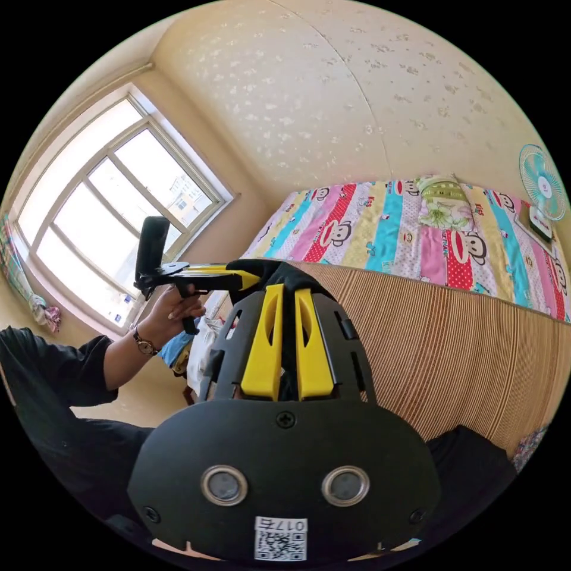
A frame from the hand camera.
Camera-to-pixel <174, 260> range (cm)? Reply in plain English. It's roughly 129 cm from the lens.
